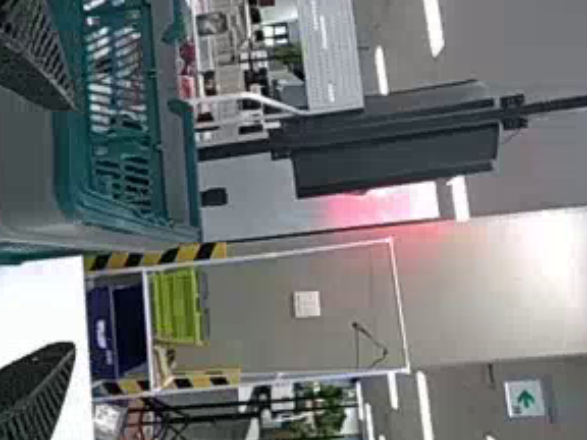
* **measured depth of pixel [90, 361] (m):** 1.65
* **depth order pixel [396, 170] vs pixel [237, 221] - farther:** pixel [237, 221]
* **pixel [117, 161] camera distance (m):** 0.53
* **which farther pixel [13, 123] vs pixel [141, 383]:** pixel [141, 383]
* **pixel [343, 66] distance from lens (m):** 1.60
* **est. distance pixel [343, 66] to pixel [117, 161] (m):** 1.23
